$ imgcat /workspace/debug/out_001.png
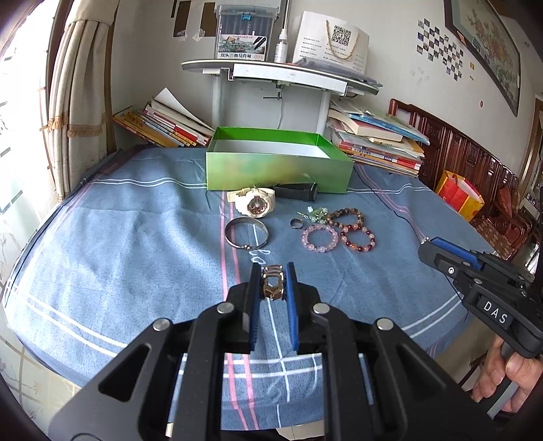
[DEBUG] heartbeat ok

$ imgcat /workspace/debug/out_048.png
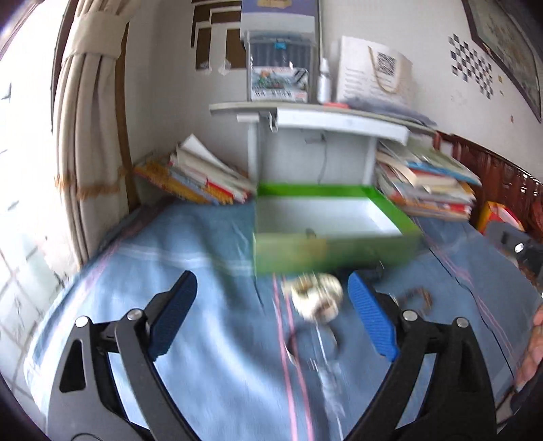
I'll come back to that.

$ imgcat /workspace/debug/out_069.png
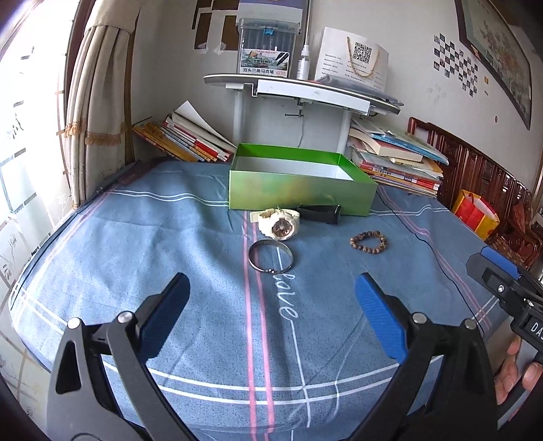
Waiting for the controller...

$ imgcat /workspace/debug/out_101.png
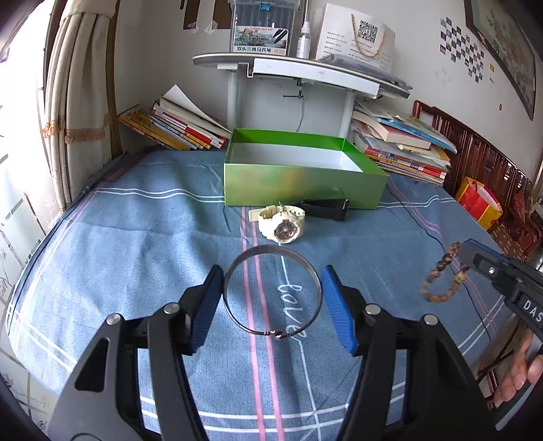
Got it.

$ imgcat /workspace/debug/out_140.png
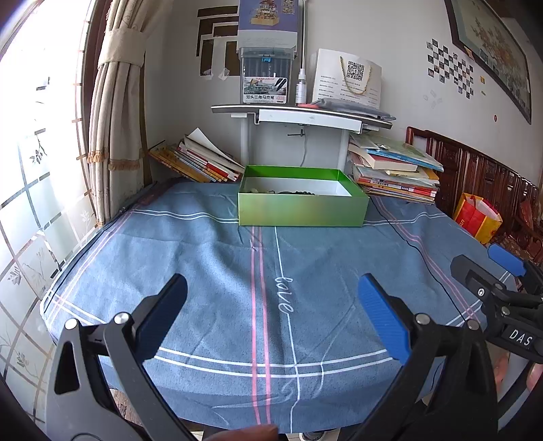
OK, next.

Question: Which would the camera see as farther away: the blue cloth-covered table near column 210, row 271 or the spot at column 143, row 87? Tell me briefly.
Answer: Probably the spot at column 143, row 87.

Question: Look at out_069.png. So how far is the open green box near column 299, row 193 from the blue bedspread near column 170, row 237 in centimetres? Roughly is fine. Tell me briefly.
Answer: Roughly 22cm in a straight line.

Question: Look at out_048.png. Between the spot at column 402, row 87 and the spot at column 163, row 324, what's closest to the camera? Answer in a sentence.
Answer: The spot at column 163, row 324 is closer.

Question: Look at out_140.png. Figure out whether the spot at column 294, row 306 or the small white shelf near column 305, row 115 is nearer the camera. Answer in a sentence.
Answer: The spot at column 294, row 306 is closest.

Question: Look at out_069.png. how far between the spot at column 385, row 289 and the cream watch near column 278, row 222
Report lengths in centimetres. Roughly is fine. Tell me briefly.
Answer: 17cm

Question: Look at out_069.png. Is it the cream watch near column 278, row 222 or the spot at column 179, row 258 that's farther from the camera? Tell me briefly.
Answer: The cream watch near column 278, row 222, by depth.

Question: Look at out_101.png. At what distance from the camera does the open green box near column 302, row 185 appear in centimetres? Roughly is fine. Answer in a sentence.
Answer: It's roughly 31cm from the lens.

